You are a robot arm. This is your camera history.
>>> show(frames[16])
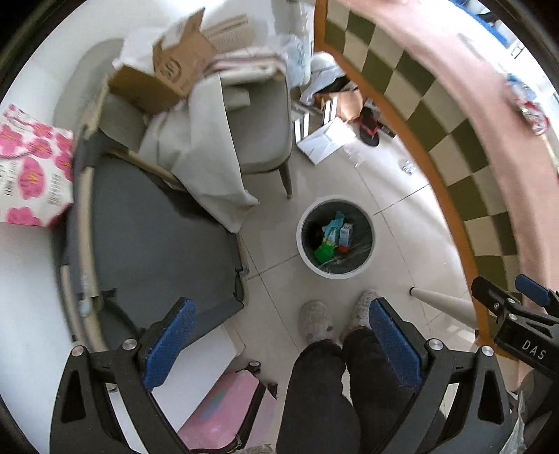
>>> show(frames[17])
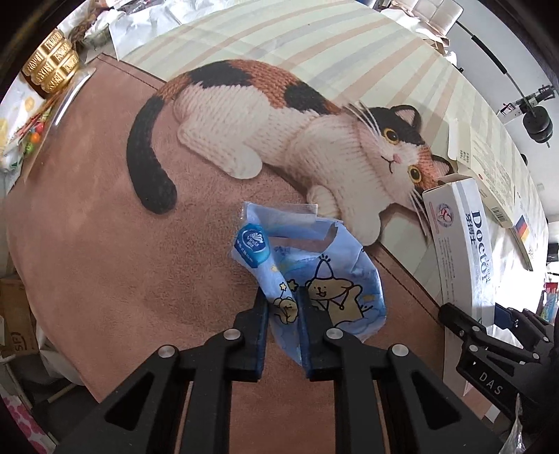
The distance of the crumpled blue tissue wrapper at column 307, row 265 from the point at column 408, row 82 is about 24.3cm.
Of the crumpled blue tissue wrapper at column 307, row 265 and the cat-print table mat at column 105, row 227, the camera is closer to the crumpled blue tissue wrapper.
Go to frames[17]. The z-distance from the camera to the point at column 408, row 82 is 16.7cm.
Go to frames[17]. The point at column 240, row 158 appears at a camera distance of 14.2cm.
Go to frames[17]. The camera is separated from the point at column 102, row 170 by 13.2cm.
